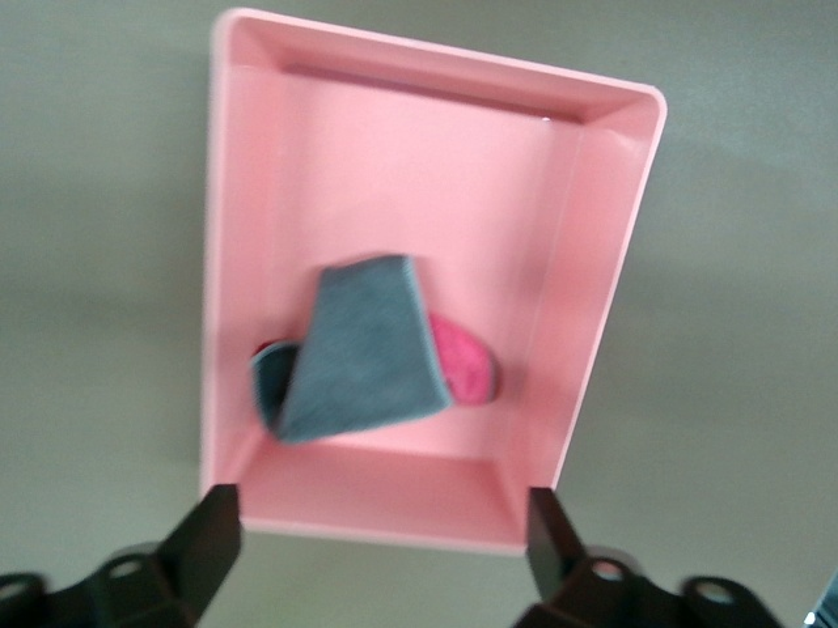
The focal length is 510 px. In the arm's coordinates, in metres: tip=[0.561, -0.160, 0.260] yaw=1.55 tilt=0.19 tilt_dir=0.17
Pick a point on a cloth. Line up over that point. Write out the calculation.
Cloth: at (359, 348)
Where the gripper would land: (393, 304)
Offset right in the picture ≈ -0.027 m
Offset up in the picture ≈ -0.035 m
Picture right, in the arm's axes = (cos(yaw), sin(yaw)) = (cos(1.55), sin(1.55)) = (0.021, 1.000)
Picture up, in the arm's axes = (-sin(yaw), cos(yaw)) = (-1.000, 0.021)
Move = offset right * picture right + offset up * picture up = -0.027 * (0.021, 1.000) + (-0.035) * (-1.000, 0.021) = (0.034, -0.028) m
Goal = tip + move = (0.561, -0.160) + (0.034, -0.028) = (0.595, -0.188) m
Distance to move = sqrt(0.034^2 + (-0.028)^2) = 0.044 m
Lined up to begin with (within 0.02 m)? 0.044 >= 0.02, so no
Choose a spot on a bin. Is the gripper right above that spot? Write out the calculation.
Bin: at (393, 144)
Where the gripper would land: (393, 304)
Offset right in the picture ≈ 0.003 m
Offset up in the picture ≈ 0.114 m
Picture right, in the arm's axes = (cos(yaw), sin(yaw)) = (cos(1.55), sin(1.55)) = (0.021, 1.000)
Picture up, in the arm's axes = (-sin(yaw), cos(yaw)) = (-1.000, 0.021)
Move = offset right * picture right + offset up * picture up = 0.003 * (0.021, 1.000) + 0.114 * (-1.000, 0.021) = (-0.114, 0.005) m
Goal = tip + move = (0.561, -0.160) + (-0.114, 0.005) = (0.447, -0.155) m
Distance to move = sqrt((-0.114)^2 + 0.005^2) = 0.114 m
Lined up (within 0.02 m)? 0.114 >= 0.02, so no
